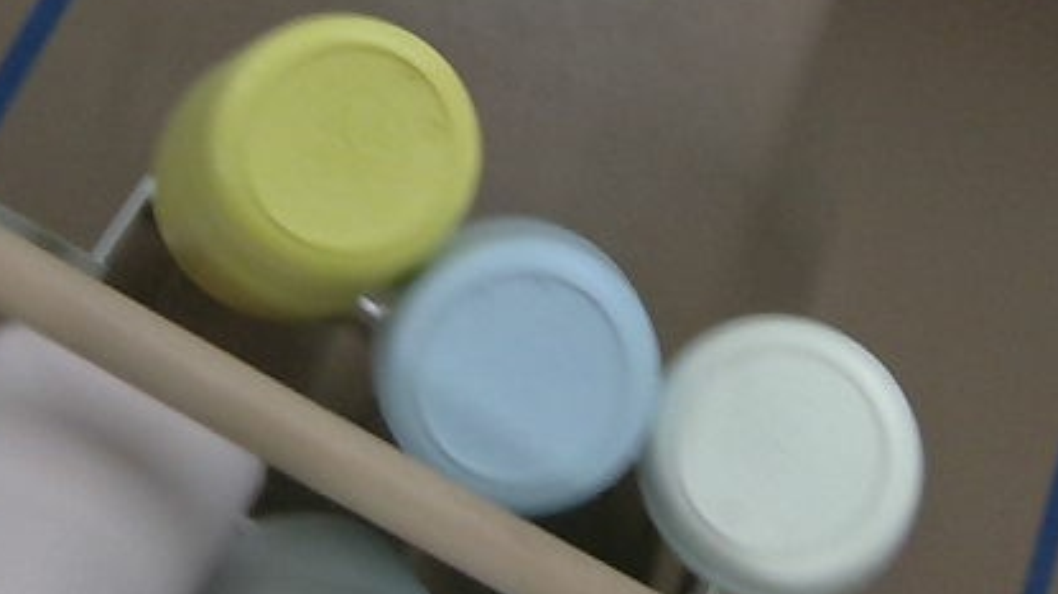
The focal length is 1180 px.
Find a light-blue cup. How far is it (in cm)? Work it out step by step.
Position in the image: (521, 345)
Endpoints: (405, 290), (644, 437)
Span in the image = √((644 − 405)² + (437 − 290)²) = 281 px
True span ≈ 5.8 cm
Depth = focal length × true span ÷ span in the image = 1180 × 5.8 ÷ 281 = 24.4 cm
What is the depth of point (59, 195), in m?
0.39
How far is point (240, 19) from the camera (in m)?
0.41
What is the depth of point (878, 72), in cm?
44.9
